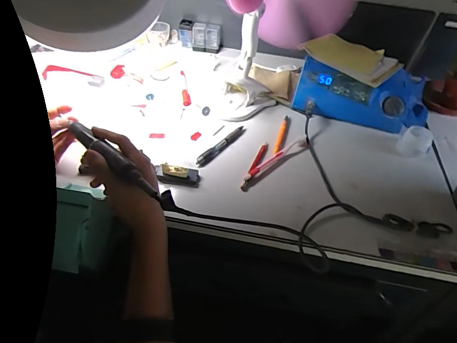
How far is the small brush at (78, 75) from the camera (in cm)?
77.0
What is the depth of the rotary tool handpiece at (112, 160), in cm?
46.1
